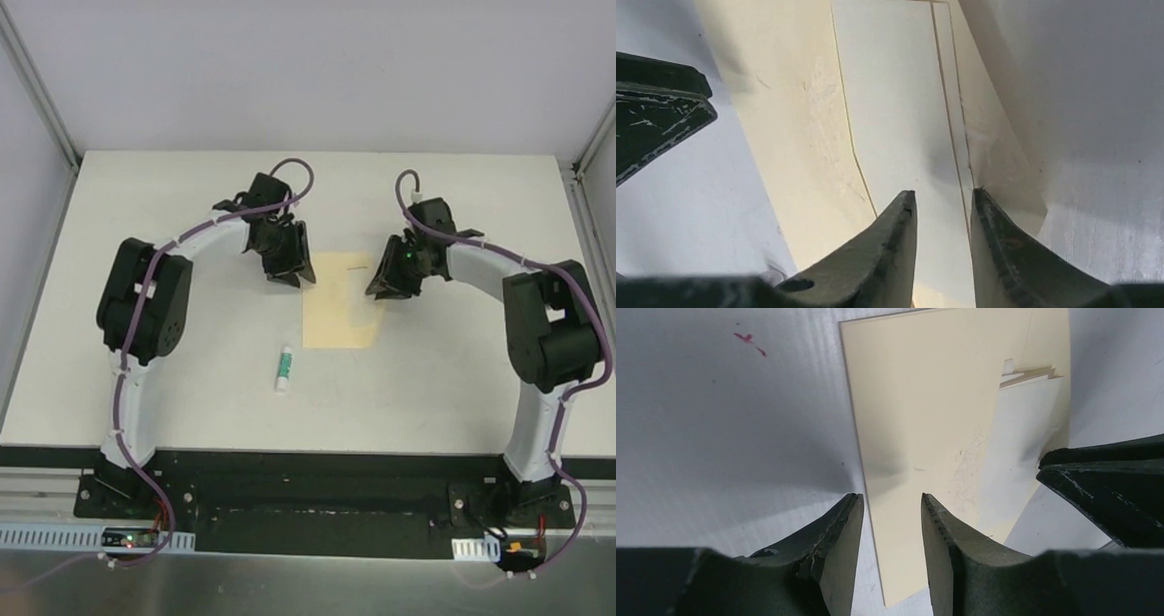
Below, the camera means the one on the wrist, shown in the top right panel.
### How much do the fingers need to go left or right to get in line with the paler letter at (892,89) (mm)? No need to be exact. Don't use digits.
left: eighteen millimetres

